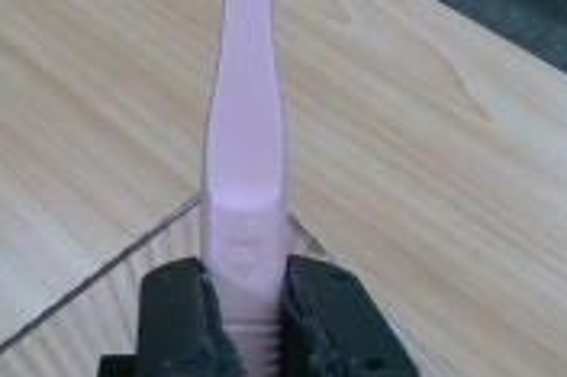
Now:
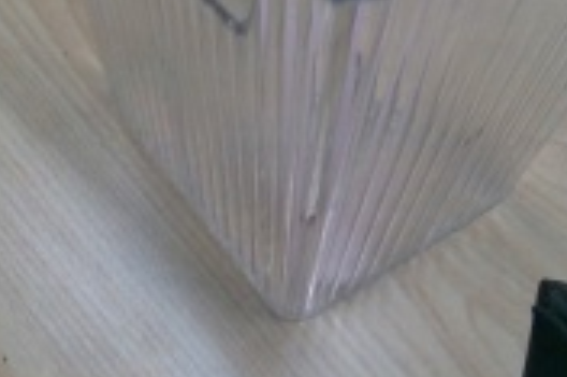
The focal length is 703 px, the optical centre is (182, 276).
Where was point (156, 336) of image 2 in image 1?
out of view
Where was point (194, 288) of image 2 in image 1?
out of view
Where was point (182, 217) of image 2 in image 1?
out of view
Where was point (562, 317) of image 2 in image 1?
on the gripper
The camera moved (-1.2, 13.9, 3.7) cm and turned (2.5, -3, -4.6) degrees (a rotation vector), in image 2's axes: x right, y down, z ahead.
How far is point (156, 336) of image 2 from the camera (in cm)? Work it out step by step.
Same point in image 1: out of view, so can't triangulate
Depth ≈ 18.0 cm
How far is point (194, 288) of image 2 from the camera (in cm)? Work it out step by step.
Same point in image 1: out of view, so can't triangulate
Depth ≈ 18.6 cm
